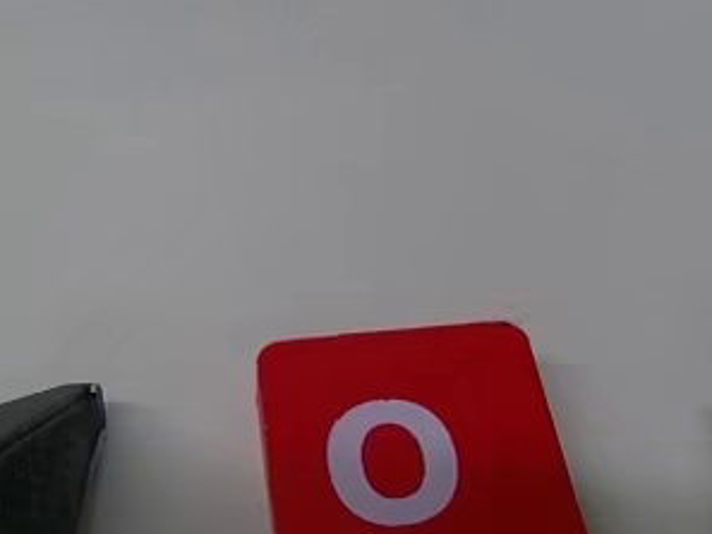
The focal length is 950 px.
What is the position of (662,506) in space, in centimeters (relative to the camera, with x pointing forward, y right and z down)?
(11.6, 3.8, 3.0)

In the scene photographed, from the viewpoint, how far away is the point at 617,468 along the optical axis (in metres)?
0.119

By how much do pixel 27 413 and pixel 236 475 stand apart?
34 millimetres

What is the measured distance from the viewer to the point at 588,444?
12.1cm

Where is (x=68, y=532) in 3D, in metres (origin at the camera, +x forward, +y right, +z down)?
(0.086, -0.027, 0.025)

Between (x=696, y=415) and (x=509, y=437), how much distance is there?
0.031 metres

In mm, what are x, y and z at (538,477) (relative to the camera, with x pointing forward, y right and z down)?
(106, 20, 24)

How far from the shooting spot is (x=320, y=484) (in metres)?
0.102

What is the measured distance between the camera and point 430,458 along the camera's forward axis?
0.345 feet

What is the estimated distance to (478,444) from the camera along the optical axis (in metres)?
0.107

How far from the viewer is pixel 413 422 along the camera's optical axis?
0.353ft

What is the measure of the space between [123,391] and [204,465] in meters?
0.015

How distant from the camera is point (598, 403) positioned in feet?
0.408

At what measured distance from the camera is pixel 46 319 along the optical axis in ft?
0.401

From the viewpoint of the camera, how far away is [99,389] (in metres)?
0.111
